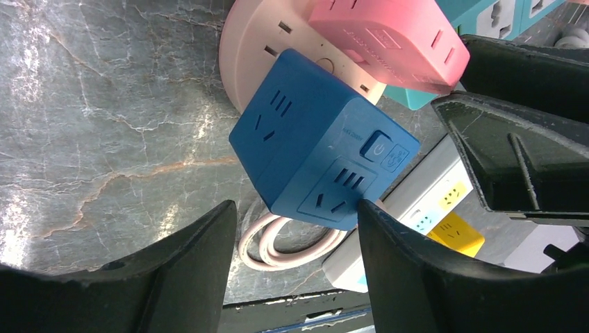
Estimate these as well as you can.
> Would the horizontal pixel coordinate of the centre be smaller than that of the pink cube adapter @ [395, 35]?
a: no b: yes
b: yes
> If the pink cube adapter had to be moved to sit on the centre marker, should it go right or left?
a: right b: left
b: left
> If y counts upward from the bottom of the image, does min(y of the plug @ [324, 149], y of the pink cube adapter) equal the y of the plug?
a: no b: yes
b: yes
